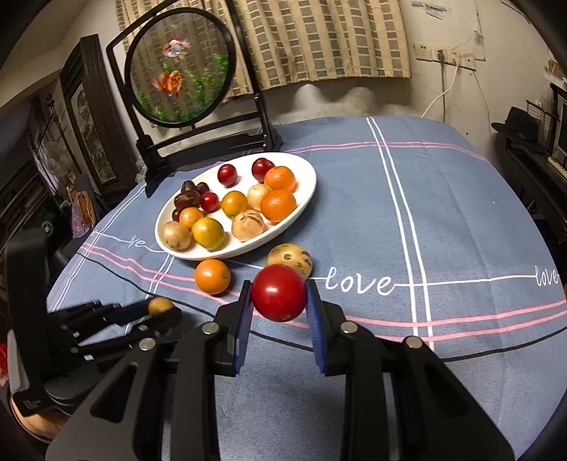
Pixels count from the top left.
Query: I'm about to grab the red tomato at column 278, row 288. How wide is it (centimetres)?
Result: 3.0cm.
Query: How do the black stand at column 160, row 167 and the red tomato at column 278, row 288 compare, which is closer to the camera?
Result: The red tomato.
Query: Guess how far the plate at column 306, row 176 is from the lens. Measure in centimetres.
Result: 31.0cm.
